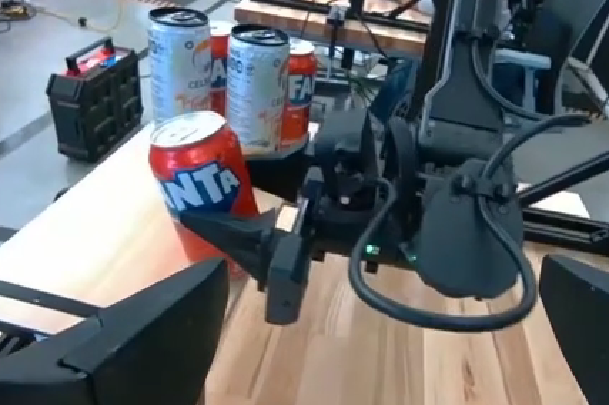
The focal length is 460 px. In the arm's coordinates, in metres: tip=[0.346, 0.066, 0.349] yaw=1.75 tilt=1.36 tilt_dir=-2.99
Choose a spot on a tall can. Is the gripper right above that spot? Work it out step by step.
Tall can: pixel (196, 159)
Spot straight below the gripper: below the image
Error right in the image ~ -0.101 m
Error up in the image ~ 0.195 m
Image right, in the arm's axes = (cos(yaw), sin(yaw)) = (cos(1.75), sin(1.75)) = (-0.178, 0.984)
Image up, in the arm's axes = (-sin(yaw), cos(yaw)) = (-0.984, -0.178)
Move = error right * image right + error up * image up = -0.101 * (-0.178, 0.984) + 0.195 * (-0.984, -0.178) = (-0.174, -0.134) m
Target = tip + move = (0.346, 0.066) + (-0.174, -0.134) = (0.172, -0.068) m
Length of the move = sqrt((-0.174)**2 + (-0.134)**2) = 0.220 m
Lined up (within 0.02 m)? 0.220 >= 0.02, so no
